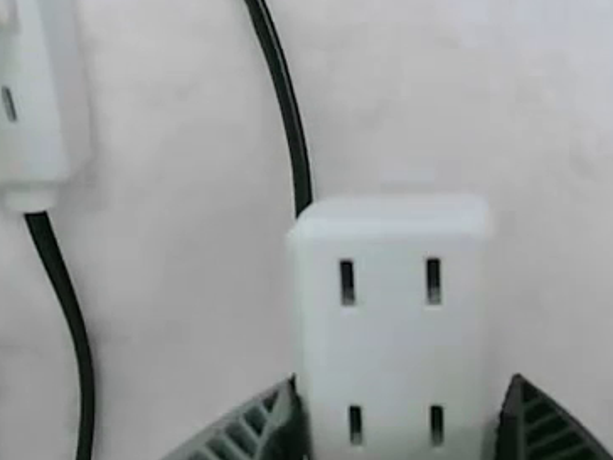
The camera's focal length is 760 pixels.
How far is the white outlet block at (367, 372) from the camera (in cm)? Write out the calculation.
Physical size ~ 2.8 cm
Edges: (296, 375), (485, 368)
Size in the image = sqrt((485 - 296)**2 + (375 - 368)**2) = 189 px
Depth = focal length * physical size / size in the image = 760 * 2.8 / 189 = 11.3 cm
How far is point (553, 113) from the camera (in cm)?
15.5
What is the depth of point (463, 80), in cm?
15.1
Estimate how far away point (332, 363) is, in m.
0.115
